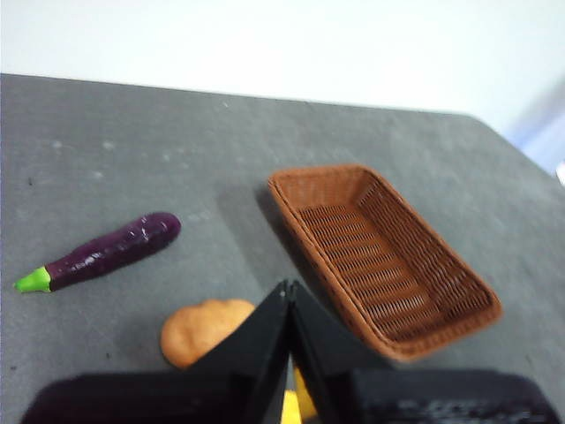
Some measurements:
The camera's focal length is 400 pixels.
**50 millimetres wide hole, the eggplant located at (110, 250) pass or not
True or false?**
true

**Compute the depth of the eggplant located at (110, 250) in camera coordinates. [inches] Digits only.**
16.3

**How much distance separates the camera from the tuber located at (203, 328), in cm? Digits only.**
34.9

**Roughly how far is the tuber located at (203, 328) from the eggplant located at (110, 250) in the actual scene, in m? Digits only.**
0.140

